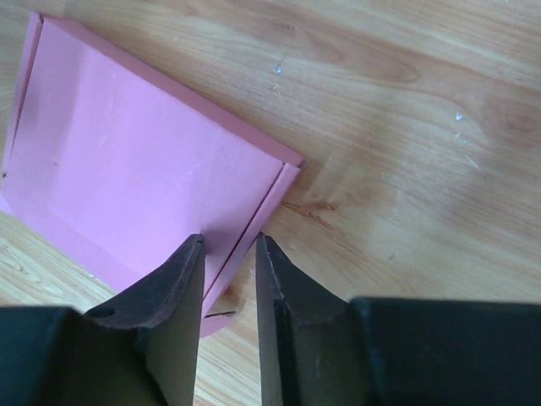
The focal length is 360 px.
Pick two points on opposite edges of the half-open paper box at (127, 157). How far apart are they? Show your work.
Real size: about 9.7 cm
Edges: (69, 255), (173, 80)
Apparent size = sqrt((173 - 69)^2 + (255 - 80)^2) = 204 px
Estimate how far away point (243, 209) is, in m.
0.141
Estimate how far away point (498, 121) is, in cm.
12.5
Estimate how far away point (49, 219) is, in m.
0.176
